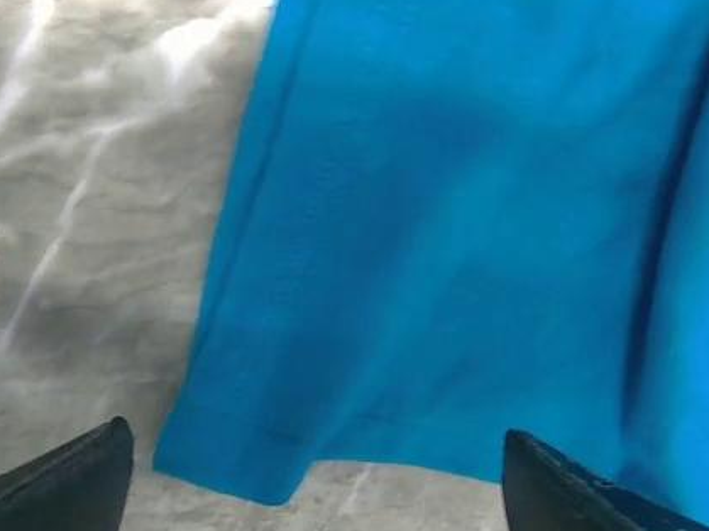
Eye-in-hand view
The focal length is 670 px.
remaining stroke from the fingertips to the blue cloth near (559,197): 6 cm
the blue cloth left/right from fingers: 6 cm to the right
